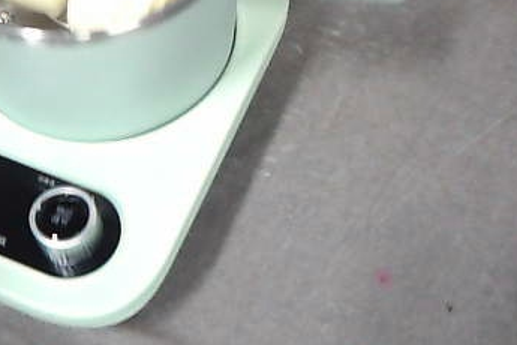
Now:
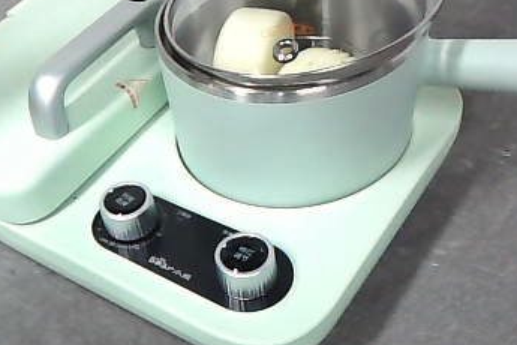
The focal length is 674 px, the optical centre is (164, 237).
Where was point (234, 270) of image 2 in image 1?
[53, 237]
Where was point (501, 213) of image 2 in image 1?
[330, 107]
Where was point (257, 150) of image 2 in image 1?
[62, 88]
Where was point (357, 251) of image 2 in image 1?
[186, 189]
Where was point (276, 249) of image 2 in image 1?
[98, 201]
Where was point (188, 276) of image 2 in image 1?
[3, 240]
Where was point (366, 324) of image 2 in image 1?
[202, 251]
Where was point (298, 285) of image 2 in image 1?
[128, 234]
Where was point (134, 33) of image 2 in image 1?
out of view
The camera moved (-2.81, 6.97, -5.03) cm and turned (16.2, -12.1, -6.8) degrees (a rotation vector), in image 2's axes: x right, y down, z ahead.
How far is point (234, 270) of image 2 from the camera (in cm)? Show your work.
Same point in image 1: (53, 237)
Lens distortion: small
Without the rotation = (53, 237) rotated by (-16.2, 12.1, 6.8) degrees = (185, 427)
Parallax in y = 427 - 270 = 157 px
Pixels from centre = 427 - 237 = 190 px
Depth = (focal length · move down - pixels from centre · move ahead) / parallax = (674 · 6.97 - 190 · (-5.03)) / 157 = (4697.78 - (-955.7)) / 157 = 5653.48 / 157 = 36.0 cm
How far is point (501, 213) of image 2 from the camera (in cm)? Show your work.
Same point in image 1: (330, 107)
Lens distortion: small
Without the rotation = (330, 107) rotated by (-16.2, 12.1, 6.8) degrees = (494, 328)
Parallax in y = 328 - 213 = 115 px
Pixels from centre = 328 - 237 = 91 px
Depth = (focal length · move down - pixels from centre · move ahead) / parallax = (674 · 6.97 - 91 · (-5.03)) / 115 = (4697.78 - (-457.73)) / 115 = 5155.51 / 115 = 44.8 cm
